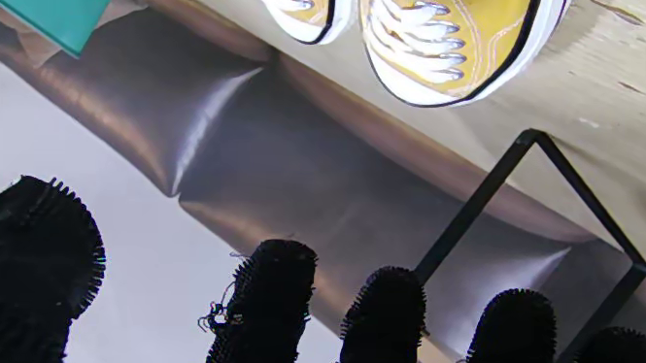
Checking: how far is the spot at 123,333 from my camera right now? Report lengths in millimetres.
602

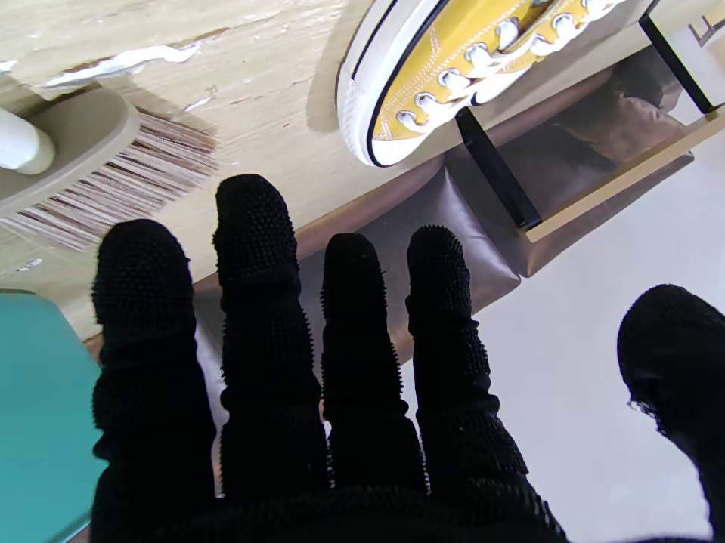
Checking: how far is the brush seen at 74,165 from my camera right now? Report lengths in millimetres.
151

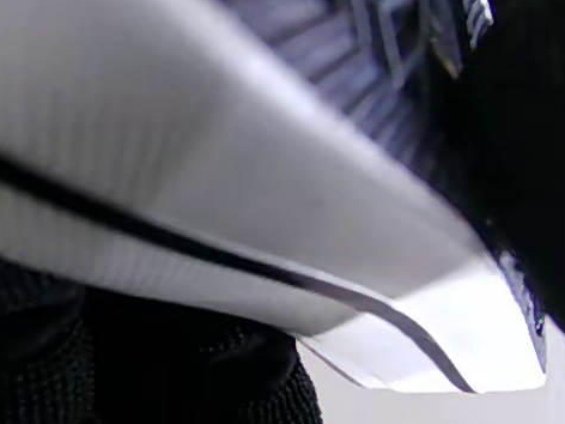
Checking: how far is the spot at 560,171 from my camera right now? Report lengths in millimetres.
71

